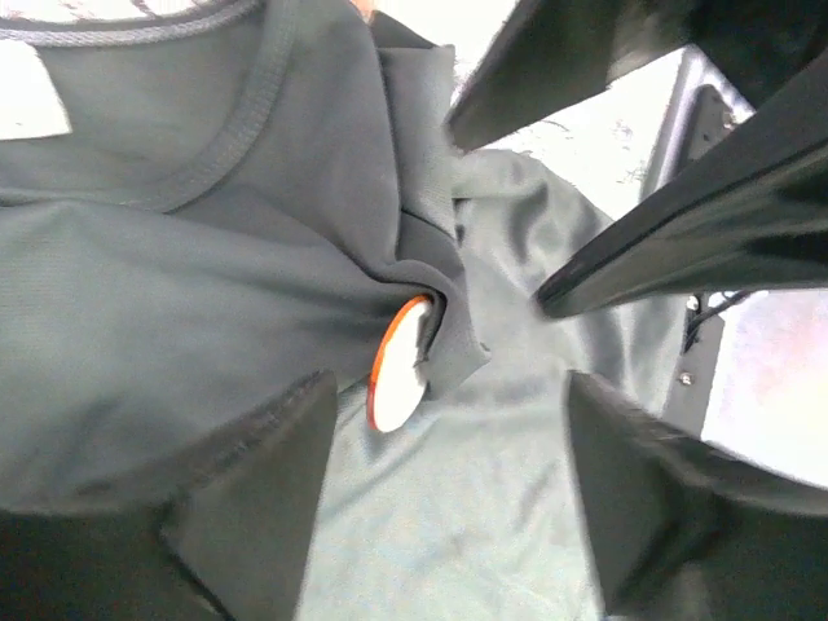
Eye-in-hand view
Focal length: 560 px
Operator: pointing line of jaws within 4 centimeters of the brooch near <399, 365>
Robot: yes
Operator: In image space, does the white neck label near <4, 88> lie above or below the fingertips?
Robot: above
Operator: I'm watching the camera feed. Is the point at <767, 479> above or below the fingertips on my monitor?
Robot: below
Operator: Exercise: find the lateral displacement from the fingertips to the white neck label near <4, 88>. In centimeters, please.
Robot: left by 14.3
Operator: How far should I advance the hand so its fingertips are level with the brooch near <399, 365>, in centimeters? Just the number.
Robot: 1.3
